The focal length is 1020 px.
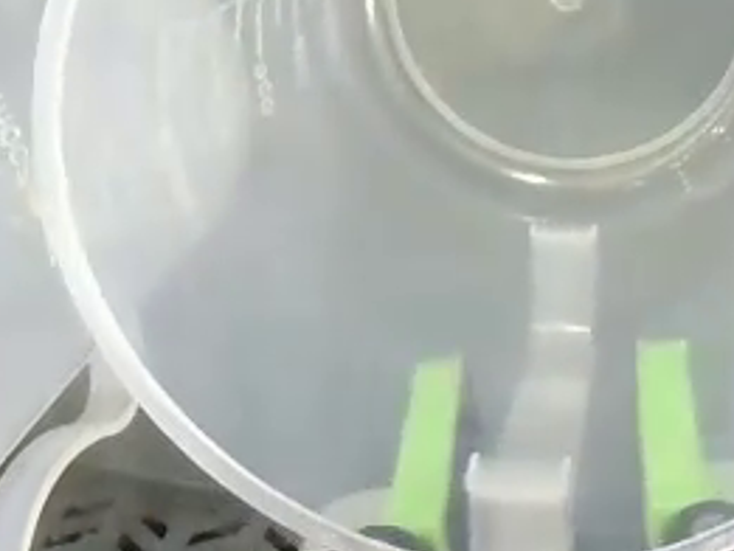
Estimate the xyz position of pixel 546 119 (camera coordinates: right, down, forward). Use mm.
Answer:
(35, -30, 194)

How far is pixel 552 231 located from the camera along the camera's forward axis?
181mm

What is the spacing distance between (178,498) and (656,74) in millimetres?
160

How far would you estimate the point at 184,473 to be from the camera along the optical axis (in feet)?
0.858

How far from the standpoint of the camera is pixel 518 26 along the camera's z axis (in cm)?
18.8

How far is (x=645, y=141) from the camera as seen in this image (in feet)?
0.624

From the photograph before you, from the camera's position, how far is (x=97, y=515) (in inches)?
10.16

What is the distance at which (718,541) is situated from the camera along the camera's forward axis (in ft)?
0.323

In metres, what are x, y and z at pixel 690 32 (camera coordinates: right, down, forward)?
(0.061, -0.045, 0.181)

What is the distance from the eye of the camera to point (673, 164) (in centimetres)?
18.4

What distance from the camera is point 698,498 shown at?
0.352 feet

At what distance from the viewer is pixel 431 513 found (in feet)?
0.372

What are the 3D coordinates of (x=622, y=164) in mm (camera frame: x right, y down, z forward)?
(49, -21, 191)
